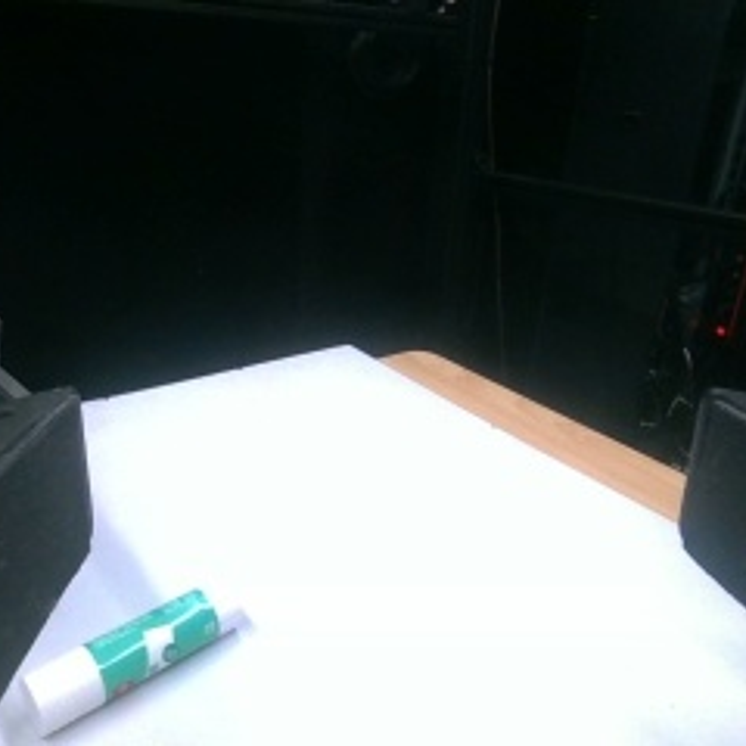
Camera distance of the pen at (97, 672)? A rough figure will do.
Looks like 27 centimetres.

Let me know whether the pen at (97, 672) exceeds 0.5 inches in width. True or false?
True.

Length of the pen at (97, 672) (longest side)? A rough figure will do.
I'd guess 8 centimetres.

